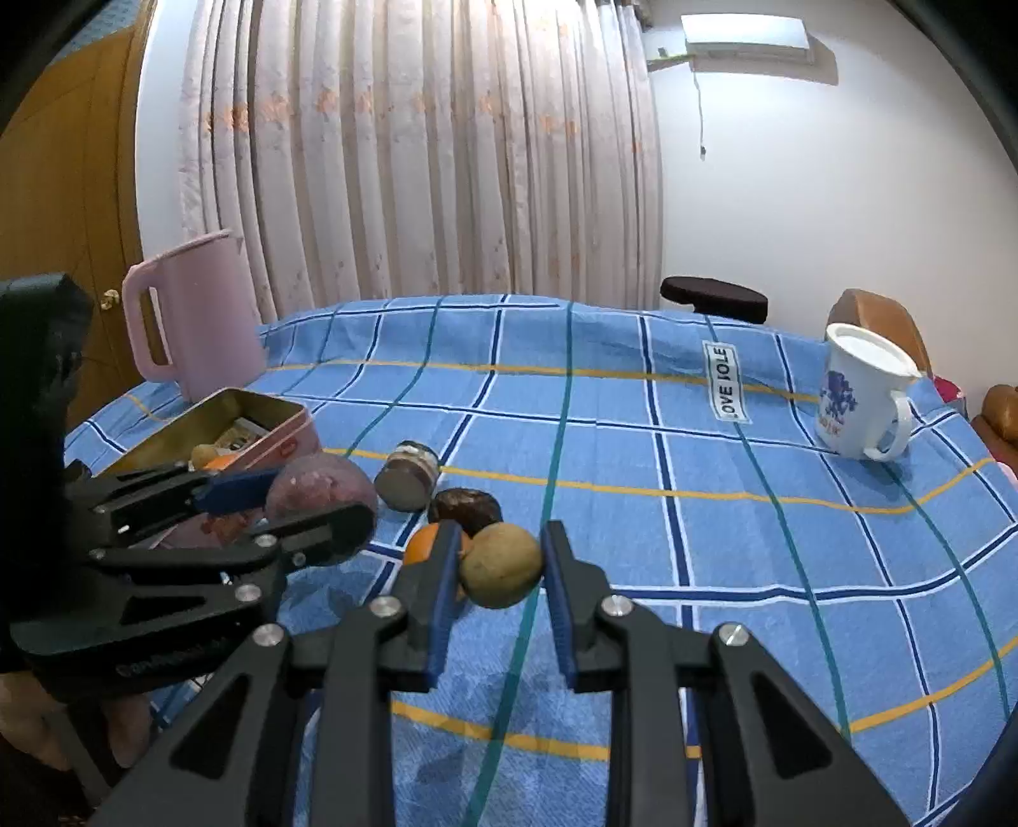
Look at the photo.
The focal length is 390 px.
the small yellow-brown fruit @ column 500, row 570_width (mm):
21
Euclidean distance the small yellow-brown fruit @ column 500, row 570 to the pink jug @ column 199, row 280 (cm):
50
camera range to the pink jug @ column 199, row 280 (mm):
350
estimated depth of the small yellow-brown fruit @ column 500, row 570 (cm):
10
